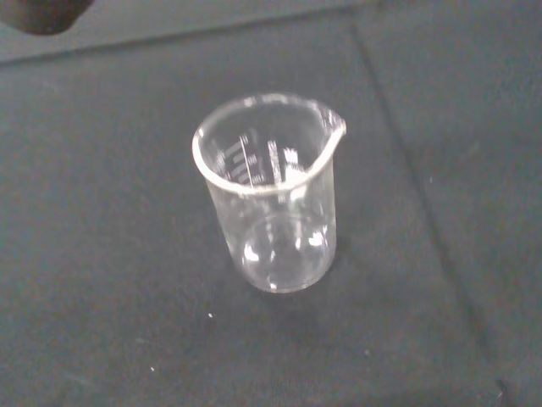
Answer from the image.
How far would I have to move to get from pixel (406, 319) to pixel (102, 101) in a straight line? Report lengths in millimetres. Around 296 millimeters.
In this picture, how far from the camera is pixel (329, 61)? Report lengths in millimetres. Roughly 428 millimeters.
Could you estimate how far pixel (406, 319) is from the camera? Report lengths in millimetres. 279 millimeters or so.
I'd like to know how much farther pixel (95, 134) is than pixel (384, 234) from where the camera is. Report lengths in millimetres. About 86 millimeters.
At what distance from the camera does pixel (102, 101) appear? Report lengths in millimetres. It's 426 millimeters away.
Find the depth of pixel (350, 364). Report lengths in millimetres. Looks like 267 millimeters.
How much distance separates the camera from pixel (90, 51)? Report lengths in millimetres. 474 millimeters.
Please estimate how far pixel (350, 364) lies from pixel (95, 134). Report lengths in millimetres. About 260 millimeters.
